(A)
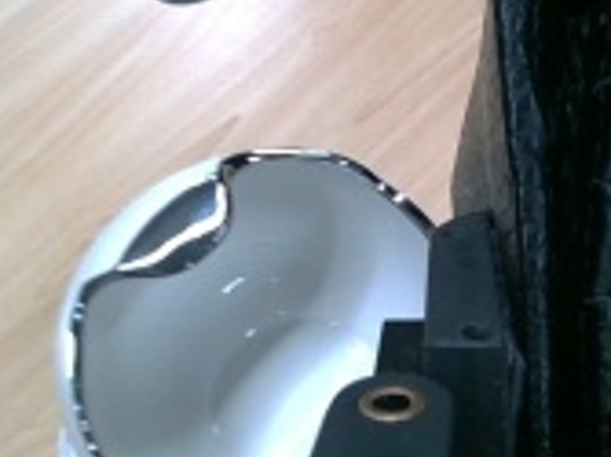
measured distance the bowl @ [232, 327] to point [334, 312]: 4.2cm
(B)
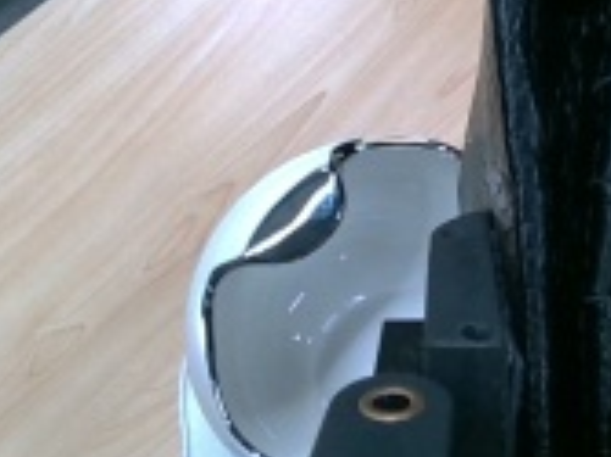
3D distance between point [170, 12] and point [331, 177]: 25.4cm
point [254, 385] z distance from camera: 29.0cm
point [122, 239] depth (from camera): 41.2cm
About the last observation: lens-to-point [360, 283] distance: 34.5cm
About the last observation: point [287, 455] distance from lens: 29.5cm
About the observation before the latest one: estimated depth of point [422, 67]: 42.9cm
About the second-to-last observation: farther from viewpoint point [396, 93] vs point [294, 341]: Point [396, 93]
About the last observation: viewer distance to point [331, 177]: 26.8cm
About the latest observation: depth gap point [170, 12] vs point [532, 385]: 40.6cm
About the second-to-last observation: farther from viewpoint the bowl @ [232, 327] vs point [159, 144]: Point [159, 144]
